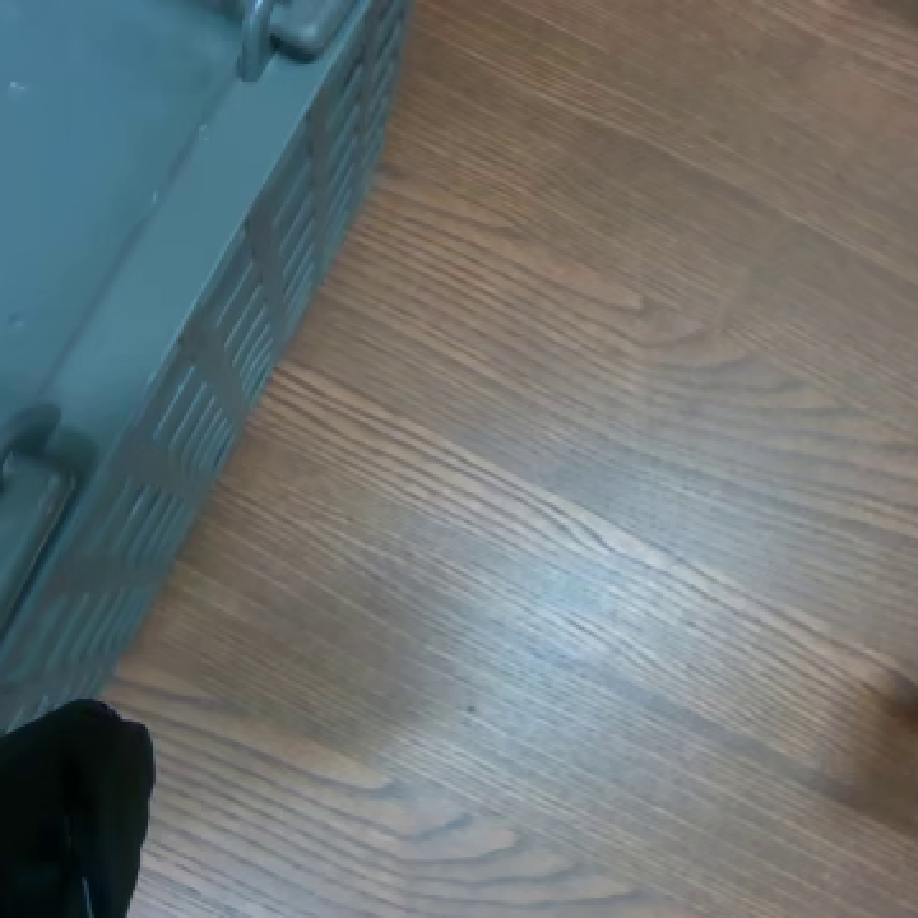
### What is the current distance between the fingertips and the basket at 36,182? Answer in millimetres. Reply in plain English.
Straight-line range from the fingertips to the basket at 36,182: 428 mm.

